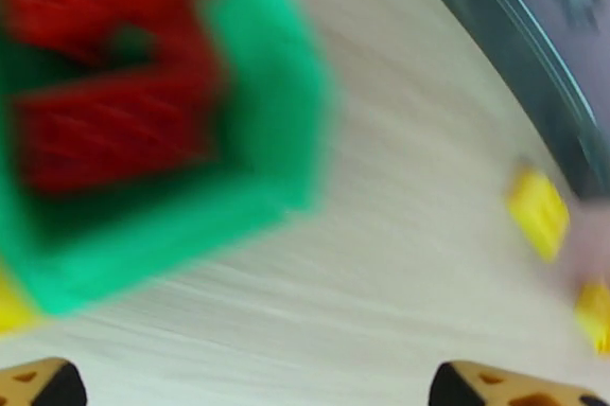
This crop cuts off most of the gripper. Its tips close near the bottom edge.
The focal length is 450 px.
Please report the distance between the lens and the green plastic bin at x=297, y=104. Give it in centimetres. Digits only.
15.3
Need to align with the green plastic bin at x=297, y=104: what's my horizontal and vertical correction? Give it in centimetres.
right 1.3, up 3.4
